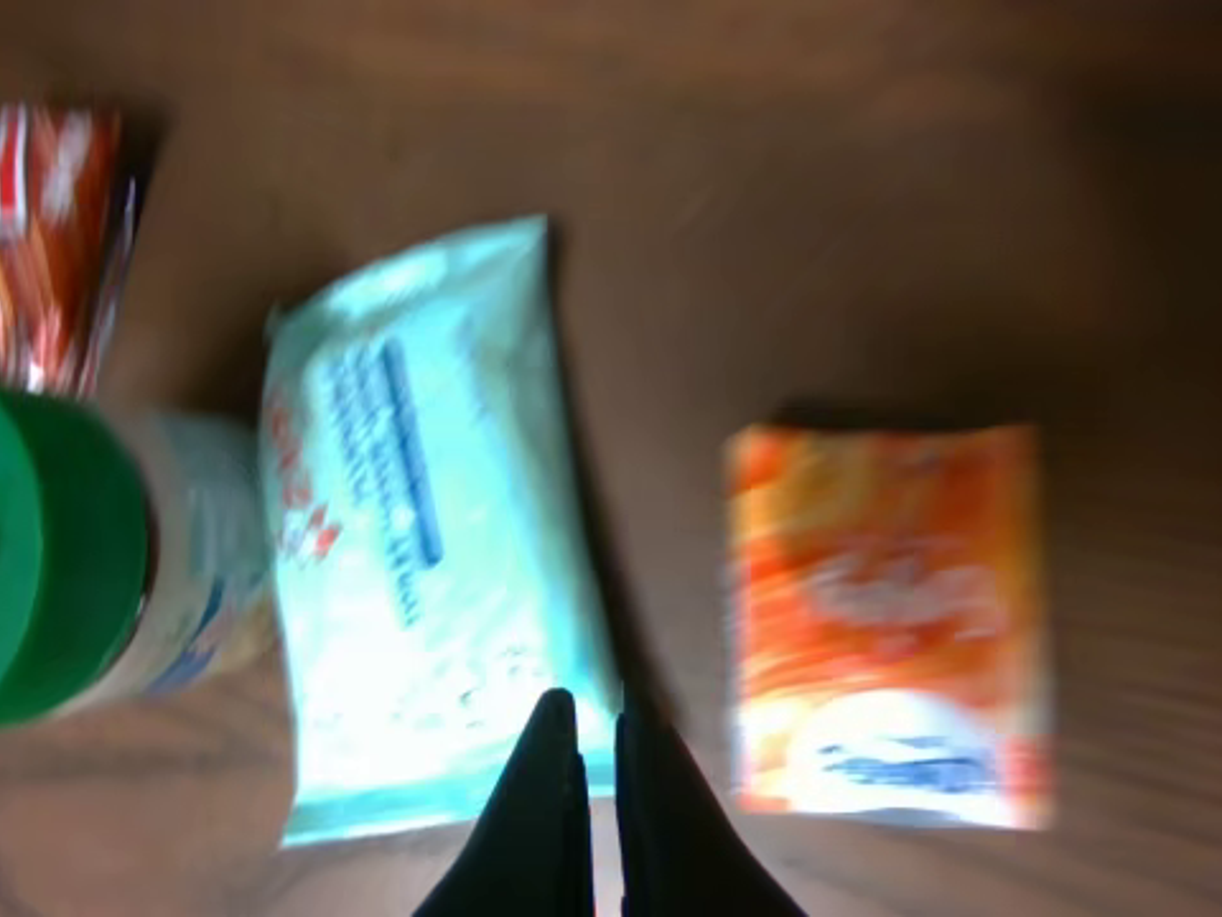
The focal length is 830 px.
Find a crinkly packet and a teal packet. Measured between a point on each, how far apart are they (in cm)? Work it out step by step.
Crinkly packet: at (8, 329), depth ≈ 21.5 cm
Teal packet: at (439, 594), depth ≈ 17.3 cm
Offset in the image plane ≈ 13.5 cm
Depth offset = 21.5 - 17.3 = 4.2 cm
Straight-line distance = sqrt(offset in the image plane^2 + depth offset^2) = sqrt(13.5^2 + 4.2^2) = 14.1 cm
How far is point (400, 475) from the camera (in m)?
0.176
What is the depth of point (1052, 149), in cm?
17.7
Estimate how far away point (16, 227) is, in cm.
21.1
